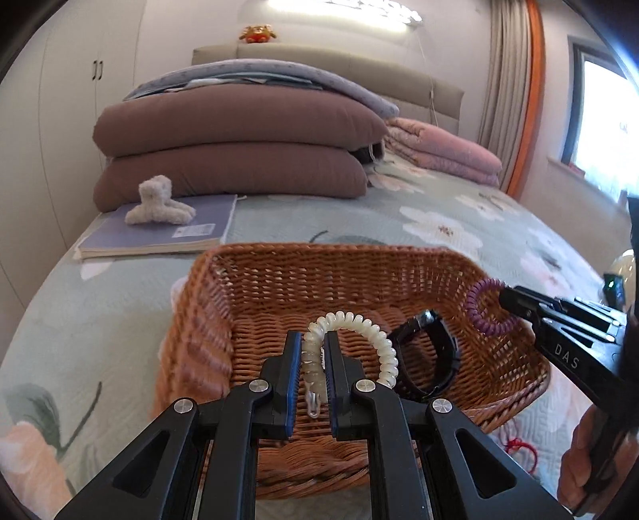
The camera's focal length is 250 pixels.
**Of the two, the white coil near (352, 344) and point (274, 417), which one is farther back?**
The white coil near (352, 344).

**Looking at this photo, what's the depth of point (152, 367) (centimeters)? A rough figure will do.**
17 centimeters.

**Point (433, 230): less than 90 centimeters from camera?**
Yes.

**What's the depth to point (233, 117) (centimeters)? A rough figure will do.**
37 centimeters.

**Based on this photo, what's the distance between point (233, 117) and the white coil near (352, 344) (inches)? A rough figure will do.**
17 inches.

